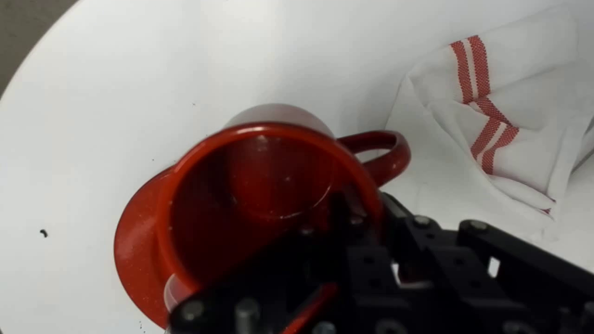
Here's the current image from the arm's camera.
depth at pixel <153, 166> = 13.9 inches.
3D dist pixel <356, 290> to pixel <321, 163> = 4.8 inches.
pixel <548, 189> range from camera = 12.0 inches.
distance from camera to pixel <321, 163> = 8.0 inches.
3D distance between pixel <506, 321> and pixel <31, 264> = 20.0 inches.
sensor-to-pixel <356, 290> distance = 3.4 inches.
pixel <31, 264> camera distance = 16.3 inches.
